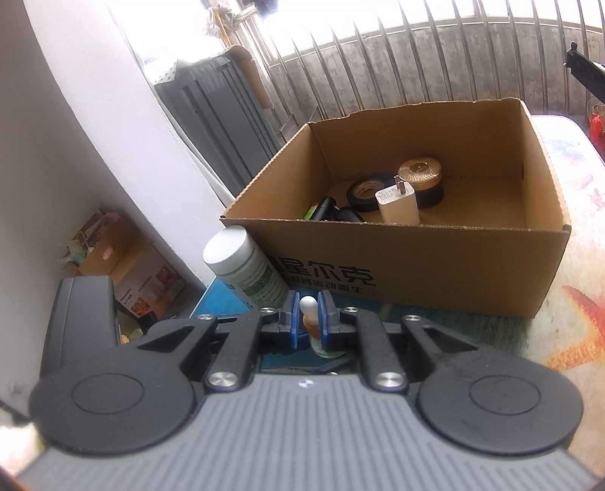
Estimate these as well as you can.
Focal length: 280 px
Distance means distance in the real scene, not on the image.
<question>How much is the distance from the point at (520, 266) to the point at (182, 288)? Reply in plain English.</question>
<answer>distance from the point at (520, 266) to the point at (182, 288) is roughly 131.3 centimetres</answer>
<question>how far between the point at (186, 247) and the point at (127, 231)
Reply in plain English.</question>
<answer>The 3D distance between the point at (186, 247) and the point at (127, 231) comes to 27.2 centimetres.</answer>
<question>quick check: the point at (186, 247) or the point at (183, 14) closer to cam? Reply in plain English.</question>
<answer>Of the point at (186, 247) and the point at (183, 14), the shallower in depth is the point at (186, 247).</answer>
